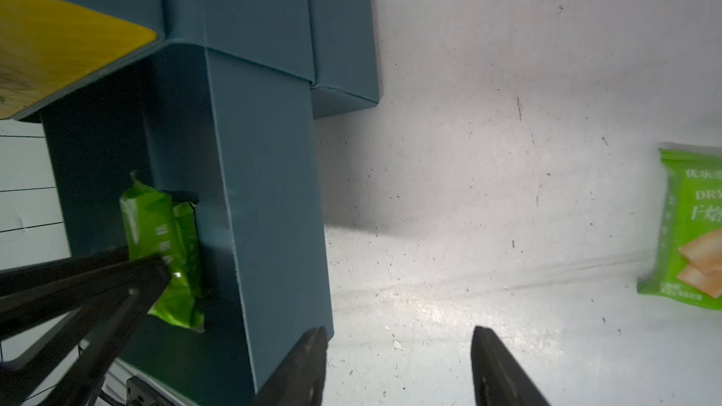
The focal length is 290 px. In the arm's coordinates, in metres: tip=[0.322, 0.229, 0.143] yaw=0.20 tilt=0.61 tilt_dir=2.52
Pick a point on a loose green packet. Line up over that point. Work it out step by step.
Loose green packet: pixel (720, 234)
Where the gripper would land: (478, 249)
Error right in the picture ≈ 0.121 m
Error up in the picture ≈ 0.024 m
Picture right, in the arm's axes = (cos(yaw), sin(yaw)) = (cos(0.20), sin(0.20)) = (0.980, 0.199)
Picture up, in the arm's axes = (-sin(yaw), cos(yaw)) = (-0.199, 0.980)
Move = error right · picture right + error up · picture up = 0.121 · (0.980, 0.199) + 0.024 · (-0.199, 0.980) = (0.114, 0.048) m
Goal = tip + move = (0.322, 0.229) + (0.114, 0.048) = (0.436, 0.277) m
Length of the move = √(0.114² + 0.048²) = 0.124 m
Lined up to begin with (within 0.02 m)? 0.124 ≥ 0.02, so no
